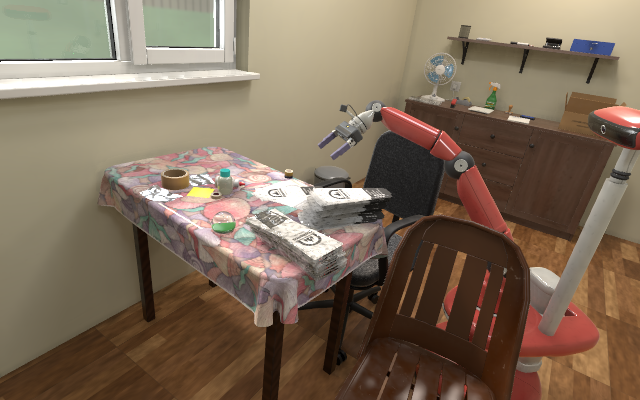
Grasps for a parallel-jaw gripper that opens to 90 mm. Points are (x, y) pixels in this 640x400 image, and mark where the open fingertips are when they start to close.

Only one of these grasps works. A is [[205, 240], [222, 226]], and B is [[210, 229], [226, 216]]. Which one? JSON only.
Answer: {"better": "B", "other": "finger_hits_object"}

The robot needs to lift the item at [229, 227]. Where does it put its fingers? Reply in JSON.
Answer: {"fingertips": [[209, 222], [237, 223]]}

